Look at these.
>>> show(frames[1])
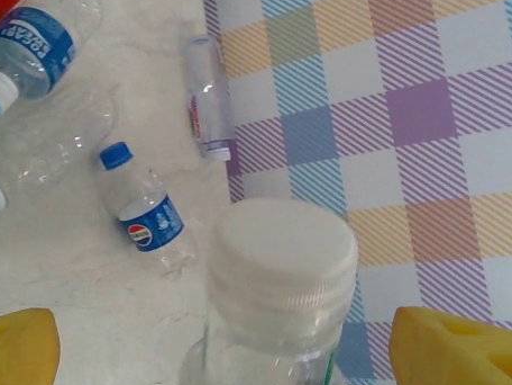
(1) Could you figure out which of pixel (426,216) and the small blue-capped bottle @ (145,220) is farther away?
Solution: Pixel (426,216) lies farther out.
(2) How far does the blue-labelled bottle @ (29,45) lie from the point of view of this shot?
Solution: It's roughly 31.8 cm from the lens.
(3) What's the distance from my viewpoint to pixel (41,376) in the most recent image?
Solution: About 8.5 cm.
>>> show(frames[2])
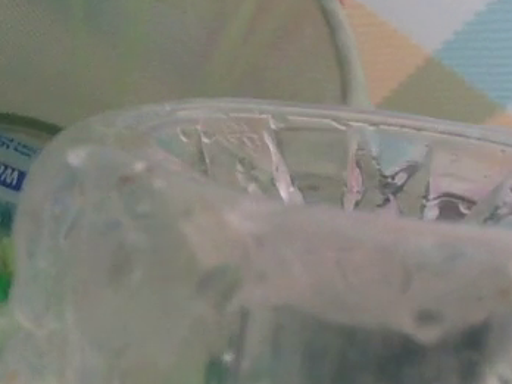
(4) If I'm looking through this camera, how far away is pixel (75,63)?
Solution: The depth is 41.9 cm.
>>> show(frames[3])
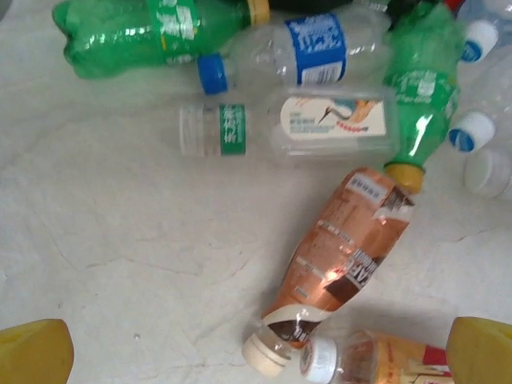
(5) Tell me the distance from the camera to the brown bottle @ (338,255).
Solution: That's 25.6 cm.
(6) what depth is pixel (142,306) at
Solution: Somewhere near 28.2 cm.
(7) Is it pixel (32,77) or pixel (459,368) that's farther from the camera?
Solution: Pixel (32,77) is the farther one.
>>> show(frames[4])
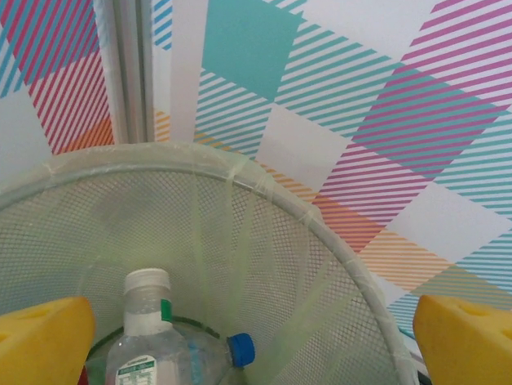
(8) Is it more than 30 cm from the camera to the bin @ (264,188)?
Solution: nope
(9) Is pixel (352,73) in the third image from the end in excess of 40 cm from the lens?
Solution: nope
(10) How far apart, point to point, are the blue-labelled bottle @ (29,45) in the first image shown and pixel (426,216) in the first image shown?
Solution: Roughly 57.8 cm in a straight line.
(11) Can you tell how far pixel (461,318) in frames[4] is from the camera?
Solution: Around 7.5 cm.
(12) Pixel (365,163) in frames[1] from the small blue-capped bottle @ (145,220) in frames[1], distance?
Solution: Straight line: 39.8 cm.
